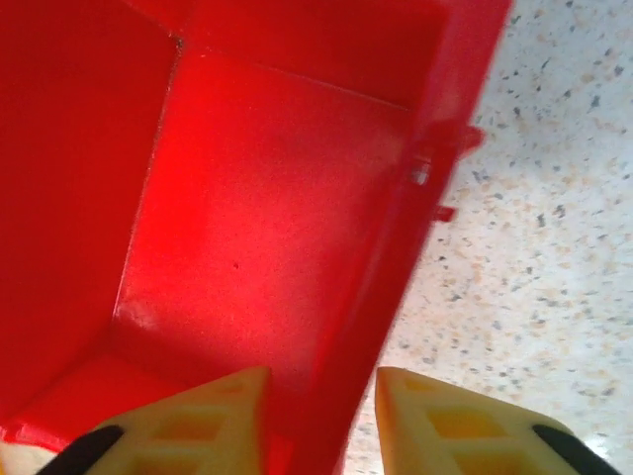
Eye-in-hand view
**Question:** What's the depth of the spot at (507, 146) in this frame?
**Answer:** About 13.5 cm.

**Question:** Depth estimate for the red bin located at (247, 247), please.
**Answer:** About 16.0 cm.

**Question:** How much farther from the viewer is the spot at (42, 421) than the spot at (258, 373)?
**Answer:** About 5.6 cm.

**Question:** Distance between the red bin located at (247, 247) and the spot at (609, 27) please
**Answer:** About 14.7 cm.

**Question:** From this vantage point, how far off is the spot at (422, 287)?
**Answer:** About 14.7 cm.

